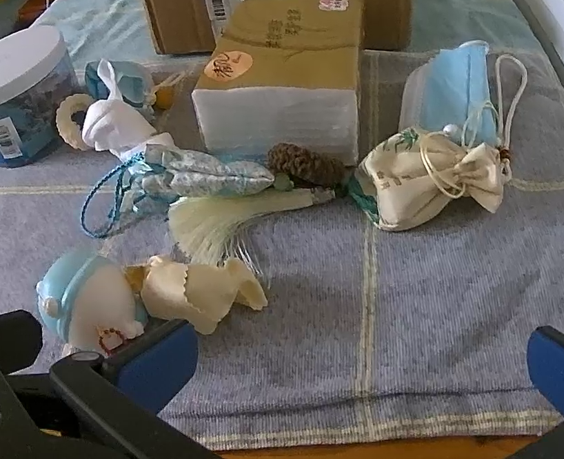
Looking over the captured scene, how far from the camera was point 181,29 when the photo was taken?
404 mm

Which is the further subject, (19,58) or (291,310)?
(19,58)

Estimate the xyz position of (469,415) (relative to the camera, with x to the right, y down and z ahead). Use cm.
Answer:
(7.6, 7.9, 19.6)

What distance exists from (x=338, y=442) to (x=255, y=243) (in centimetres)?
11.9

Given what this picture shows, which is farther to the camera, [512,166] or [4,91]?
[4,91]

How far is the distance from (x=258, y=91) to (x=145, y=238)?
0.106 metres

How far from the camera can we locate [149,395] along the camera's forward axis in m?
0.108

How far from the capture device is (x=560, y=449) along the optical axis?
5.7 cm

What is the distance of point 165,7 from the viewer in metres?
0.391

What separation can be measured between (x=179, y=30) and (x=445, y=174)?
0.269 meters

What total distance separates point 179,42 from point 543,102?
300 mm

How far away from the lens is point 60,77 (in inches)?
13.76

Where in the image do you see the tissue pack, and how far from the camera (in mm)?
(283, 80), 276 mm

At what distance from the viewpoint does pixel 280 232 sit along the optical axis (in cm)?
28.3

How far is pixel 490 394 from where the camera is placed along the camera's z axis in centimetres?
20.0

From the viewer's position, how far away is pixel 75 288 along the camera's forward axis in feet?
0.717

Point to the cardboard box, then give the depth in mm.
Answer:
(388, 11), 367 mm

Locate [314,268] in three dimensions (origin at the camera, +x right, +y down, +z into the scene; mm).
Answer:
(16, 20, 264)

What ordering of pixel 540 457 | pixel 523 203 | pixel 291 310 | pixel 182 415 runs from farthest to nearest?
pixel 523 203 → pixel 291 310 → pixel 182 415 → pixel 540 457
